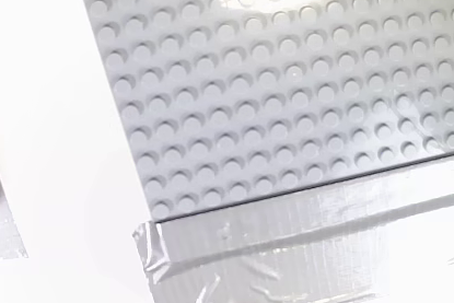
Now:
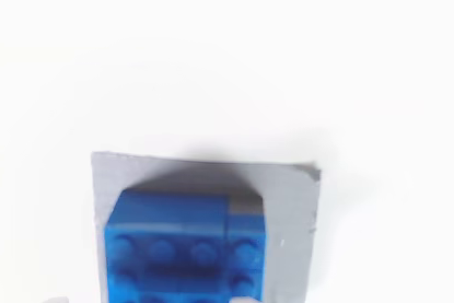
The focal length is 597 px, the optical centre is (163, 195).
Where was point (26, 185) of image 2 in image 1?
out of view
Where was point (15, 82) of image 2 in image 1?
out of view
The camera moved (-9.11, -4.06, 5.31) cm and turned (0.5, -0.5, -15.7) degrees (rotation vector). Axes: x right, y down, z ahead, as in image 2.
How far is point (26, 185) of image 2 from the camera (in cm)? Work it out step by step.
Match in image 1: out of view, so can't triangulate
Depth by eye ≈ 15.5 cm
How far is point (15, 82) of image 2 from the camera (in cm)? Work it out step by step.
Match in image 1: out of view, so can't triangulate
Depth by eye ≈ 14.5 cm
